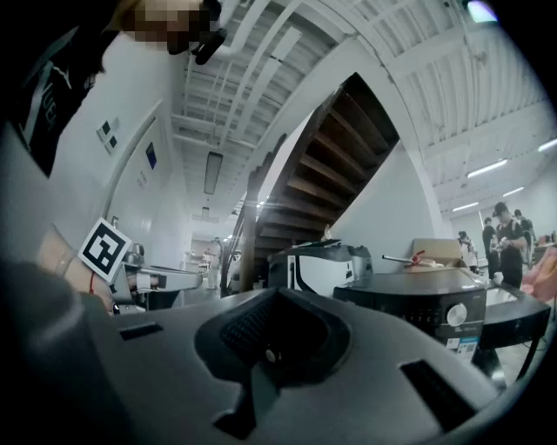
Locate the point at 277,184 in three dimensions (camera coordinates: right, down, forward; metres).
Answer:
(-0.019, -0.459, 1.474)

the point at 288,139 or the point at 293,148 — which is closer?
the point at 293,148

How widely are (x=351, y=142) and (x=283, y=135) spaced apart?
821 millimetres

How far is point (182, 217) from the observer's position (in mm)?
2903

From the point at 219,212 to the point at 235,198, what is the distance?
1.409m

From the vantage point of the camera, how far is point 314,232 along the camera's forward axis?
2304mm

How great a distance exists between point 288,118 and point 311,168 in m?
0.597

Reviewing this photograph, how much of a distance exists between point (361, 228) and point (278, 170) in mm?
1446

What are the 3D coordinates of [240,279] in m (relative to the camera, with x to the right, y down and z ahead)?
(-0.514, 0.743, 1.651)

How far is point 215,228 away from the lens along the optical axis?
187.81 inches

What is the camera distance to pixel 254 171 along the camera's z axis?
6.604 ft

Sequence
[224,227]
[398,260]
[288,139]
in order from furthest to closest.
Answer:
[224,227] → [288,139] → [398,260]

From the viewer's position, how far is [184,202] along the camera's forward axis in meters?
2.930

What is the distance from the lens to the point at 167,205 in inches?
69.38

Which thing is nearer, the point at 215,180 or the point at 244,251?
the point at 244,251

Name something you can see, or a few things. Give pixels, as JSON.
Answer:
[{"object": "washing machine", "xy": [435, 304]}]

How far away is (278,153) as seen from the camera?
157.7 cm

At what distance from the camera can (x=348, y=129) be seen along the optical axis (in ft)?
3.746
